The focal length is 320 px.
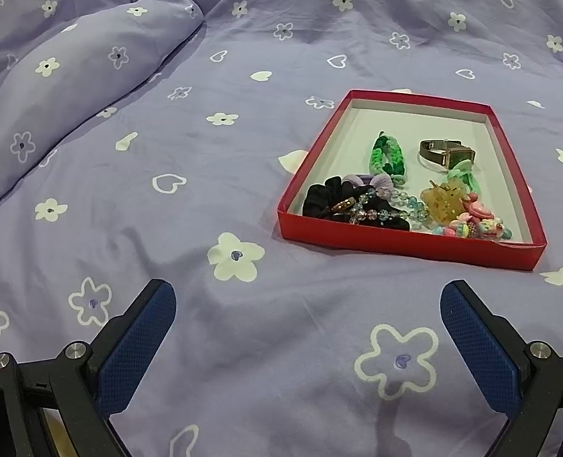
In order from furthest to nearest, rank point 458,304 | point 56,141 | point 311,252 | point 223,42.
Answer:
point 223,42 → point 56,141 → point 311,252 → point 458,304

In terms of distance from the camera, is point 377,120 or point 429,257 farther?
point 377,120

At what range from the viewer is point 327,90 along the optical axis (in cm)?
45.8

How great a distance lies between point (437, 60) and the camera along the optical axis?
479mm

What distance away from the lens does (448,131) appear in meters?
0.36

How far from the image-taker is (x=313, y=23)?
1.757ft

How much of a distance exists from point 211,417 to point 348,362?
0.08m

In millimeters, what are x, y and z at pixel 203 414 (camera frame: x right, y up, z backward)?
(-47, -108, -157)

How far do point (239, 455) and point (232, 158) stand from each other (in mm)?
290

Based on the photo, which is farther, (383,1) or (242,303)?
(383,1)

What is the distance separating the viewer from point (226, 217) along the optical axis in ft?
0.89

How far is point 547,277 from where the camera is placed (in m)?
0.16

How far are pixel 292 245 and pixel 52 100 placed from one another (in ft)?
1.43

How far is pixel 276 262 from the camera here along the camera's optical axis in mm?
229

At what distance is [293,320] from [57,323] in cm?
19.9

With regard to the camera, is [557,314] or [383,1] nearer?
[557,314]

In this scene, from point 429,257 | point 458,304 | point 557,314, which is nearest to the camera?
point 458,304

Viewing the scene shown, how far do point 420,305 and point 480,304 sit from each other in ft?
0.26

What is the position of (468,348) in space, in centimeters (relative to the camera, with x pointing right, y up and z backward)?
(5.9, -4.1, -8.4)

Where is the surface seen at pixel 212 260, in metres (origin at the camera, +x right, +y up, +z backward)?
(-0.049, -0.023, -0.224)

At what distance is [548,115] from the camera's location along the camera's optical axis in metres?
0.35

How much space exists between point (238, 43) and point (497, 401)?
2.285ft

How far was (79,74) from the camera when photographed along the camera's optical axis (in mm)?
404
